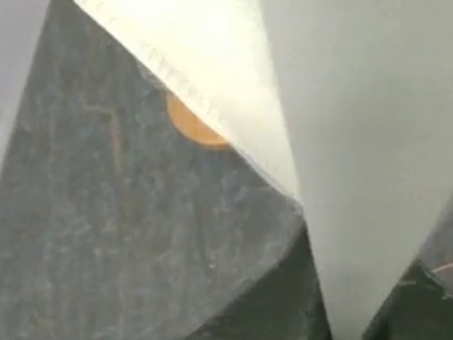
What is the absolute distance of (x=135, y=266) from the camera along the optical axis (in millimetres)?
693

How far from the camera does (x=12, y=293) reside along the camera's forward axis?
2.499ft

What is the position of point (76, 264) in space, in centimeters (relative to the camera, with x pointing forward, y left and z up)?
(73.2, 13.7, -8.9)

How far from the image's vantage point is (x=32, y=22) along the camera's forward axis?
0.924 m

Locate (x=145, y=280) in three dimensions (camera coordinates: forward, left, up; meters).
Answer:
(0.680, 0.068, -0.097)

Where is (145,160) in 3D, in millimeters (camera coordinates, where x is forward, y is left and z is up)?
(742, 75, 10)

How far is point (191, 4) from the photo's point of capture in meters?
0.110

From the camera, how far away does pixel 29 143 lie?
2.774ft

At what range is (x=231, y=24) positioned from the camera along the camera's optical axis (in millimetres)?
107

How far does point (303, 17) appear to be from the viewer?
0.103 m

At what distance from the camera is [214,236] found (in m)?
0.659

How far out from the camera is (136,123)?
0.770 meters

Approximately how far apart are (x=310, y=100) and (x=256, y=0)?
18 mm
